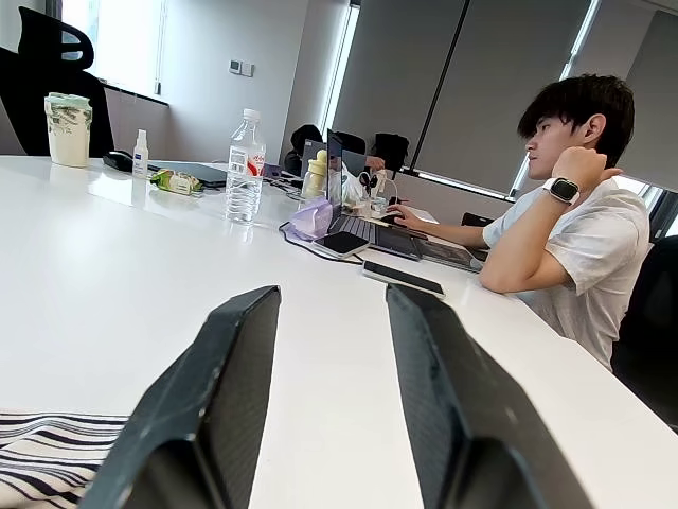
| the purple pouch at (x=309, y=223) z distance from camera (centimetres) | 69.5 |
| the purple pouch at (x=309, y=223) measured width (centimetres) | 10.0 |
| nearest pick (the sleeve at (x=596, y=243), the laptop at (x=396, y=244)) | sleeve |
